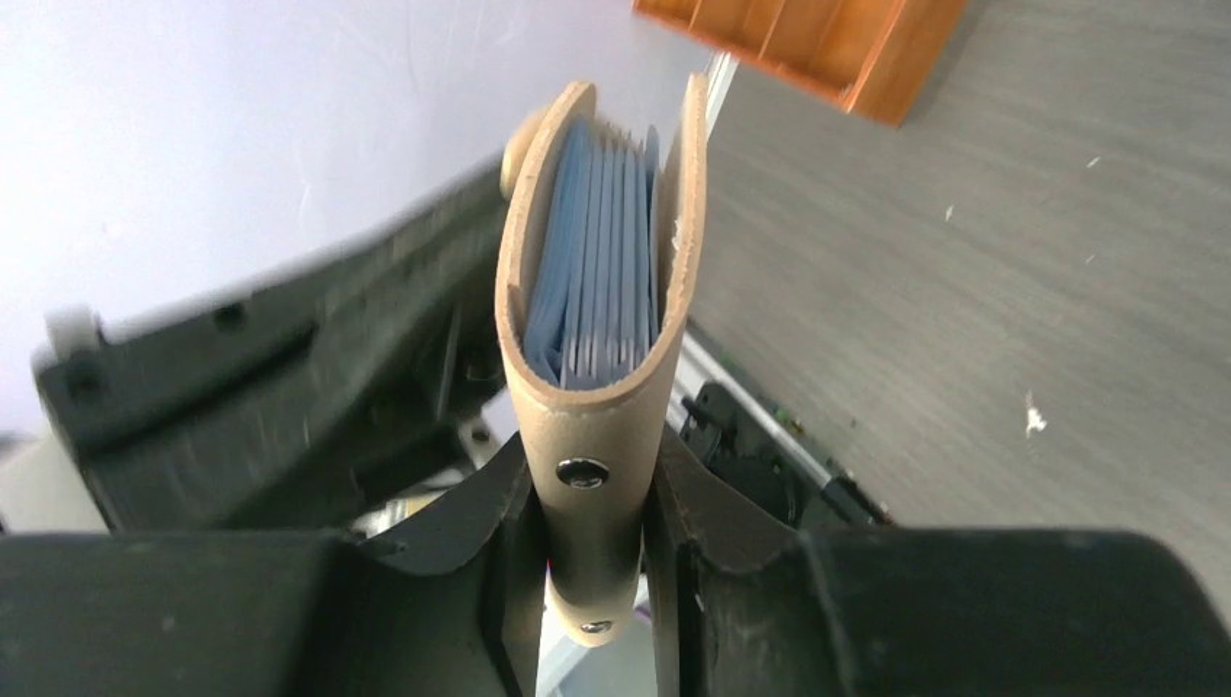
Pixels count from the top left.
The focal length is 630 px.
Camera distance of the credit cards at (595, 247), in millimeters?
90 millimeters.
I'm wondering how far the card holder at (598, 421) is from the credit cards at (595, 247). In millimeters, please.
26 millimeters.
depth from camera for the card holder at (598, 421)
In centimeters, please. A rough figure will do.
8 centimeters.
